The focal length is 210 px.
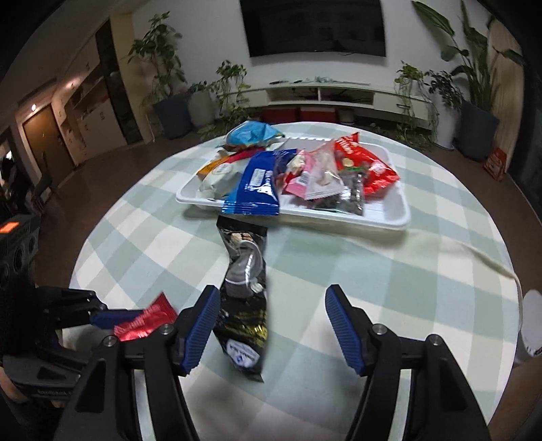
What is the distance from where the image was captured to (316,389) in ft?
0.39

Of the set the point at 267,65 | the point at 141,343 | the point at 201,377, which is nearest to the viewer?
the point at 141,343

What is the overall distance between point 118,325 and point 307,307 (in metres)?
0.15

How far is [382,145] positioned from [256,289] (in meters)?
0.38

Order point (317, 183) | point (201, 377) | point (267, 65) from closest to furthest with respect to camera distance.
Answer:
point (201, 377) < point (317, 183) < point (267, 65)

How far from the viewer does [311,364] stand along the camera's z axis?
0.13 metres

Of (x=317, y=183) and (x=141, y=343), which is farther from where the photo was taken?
(x=317, y=183)

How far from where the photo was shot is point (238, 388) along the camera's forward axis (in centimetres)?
12.4

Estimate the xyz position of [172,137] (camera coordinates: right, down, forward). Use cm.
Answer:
(-123.2, -120.2, 215.7)

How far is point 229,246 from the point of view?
18.8 centimetres

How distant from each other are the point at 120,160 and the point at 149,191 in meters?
2.81

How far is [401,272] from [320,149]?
0.19 metres

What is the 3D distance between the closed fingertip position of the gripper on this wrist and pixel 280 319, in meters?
0.05

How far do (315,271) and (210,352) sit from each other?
0.12 m

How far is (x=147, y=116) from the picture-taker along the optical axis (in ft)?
7.05

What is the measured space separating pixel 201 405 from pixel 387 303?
176 mm

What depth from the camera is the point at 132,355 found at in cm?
5.6

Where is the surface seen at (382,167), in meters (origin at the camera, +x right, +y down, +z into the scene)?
(0.139, -0.085, 0.224)

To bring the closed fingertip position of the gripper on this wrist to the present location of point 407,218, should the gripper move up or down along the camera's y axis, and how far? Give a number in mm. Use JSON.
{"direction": "up", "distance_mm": 53}

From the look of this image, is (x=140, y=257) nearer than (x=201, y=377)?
No

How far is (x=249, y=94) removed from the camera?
1699mm

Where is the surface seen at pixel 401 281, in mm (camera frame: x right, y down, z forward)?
(123, 44, 164)

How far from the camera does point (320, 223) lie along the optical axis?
0.721 feet

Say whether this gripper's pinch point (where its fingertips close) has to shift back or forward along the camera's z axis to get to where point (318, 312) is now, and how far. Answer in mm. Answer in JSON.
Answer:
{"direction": "forward", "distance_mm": 31}

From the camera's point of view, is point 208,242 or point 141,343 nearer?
point 141,343

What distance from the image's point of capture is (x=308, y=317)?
159 millimetres

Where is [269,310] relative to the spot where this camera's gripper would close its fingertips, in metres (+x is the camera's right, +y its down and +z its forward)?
(-0.003, 0.028, 0.040)
